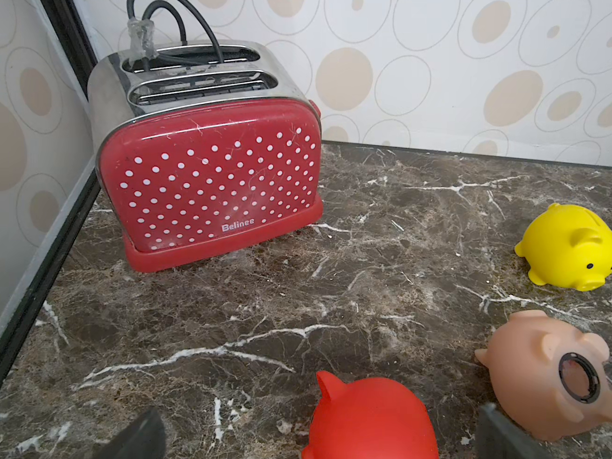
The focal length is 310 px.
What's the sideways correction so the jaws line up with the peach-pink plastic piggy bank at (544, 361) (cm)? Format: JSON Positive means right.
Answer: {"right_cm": 22.0}
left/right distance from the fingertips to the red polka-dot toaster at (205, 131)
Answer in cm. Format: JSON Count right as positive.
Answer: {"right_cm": -10.9}
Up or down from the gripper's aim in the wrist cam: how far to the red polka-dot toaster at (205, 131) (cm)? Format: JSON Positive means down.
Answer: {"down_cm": -4.9}
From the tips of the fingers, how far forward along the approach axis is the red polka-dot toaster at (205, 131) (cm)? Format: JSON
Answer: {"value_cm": 26.2}
